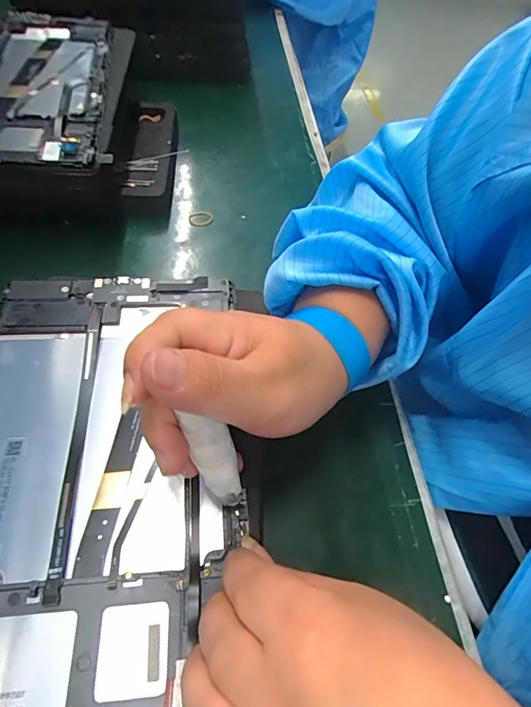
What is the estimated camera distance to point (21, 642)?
17.3 centimetres

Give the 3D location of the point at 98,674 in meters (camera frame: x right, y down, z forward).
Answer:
(-0.068, 0.130, 0.169)

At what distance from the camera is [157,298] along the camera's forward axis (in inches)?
10.95

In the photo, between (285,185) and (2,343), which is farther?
(285,185)

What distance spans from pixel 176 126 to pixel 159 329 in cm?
34.5

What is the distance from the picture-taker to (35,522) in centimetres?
19.7

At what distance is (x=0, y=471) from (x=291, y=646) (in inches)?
6.53

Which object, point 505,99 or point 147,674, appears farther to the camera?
point 505,99

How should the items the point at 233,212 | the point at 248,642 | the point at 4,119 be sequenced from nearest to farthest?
1. the point at 248,642
2. the point at 4,119
3. the point at 233,212

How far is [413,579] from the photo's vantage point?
220mm

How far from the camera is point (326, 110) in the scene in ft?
2.881

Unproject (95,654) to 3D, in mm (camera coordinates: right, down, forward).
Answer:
(-70, 125, 173)

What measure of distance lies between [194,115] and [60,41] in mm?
134

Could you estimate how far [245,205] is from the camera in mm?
386

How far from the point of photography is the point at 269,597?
0.145 metres

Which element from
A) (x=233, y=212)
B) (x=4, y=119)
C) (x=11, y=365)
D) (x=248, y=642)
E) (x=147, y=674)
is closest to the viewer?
(x=248, y=642)

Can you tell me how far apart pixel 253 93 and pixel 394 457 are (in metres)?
0.478

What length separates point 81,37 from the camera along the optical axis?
0.385 metres

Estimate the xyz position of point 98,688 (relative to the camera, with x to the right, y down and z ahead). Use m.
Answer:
(-0.067, 0.134, 0.167)

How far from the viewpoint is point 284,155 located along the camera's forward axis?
0.445m

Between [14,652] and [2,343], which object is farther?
[2,343]

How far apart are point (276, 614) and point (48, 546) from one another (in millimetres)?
116

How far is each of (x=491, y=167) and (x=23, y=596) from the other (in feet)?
0.931
